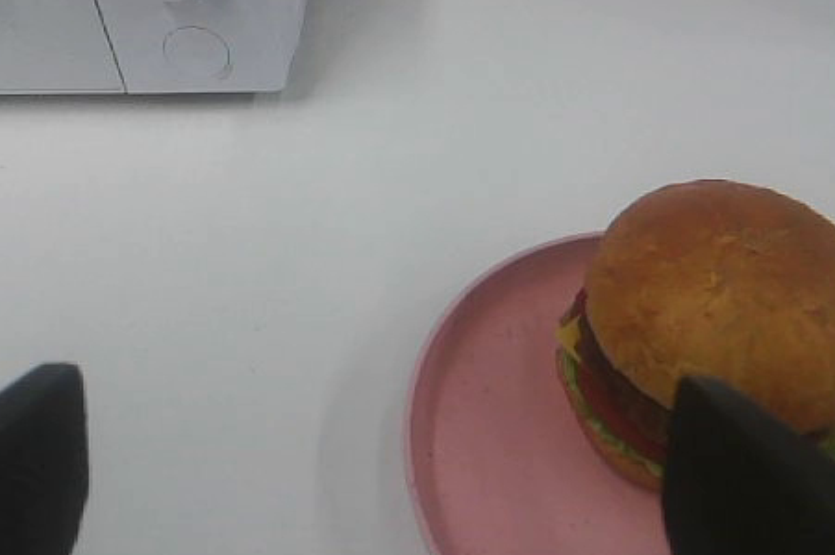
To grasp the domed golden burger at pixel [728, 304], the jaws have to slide right.
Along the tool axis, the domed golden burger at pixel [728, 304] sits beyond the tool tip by 163mm.
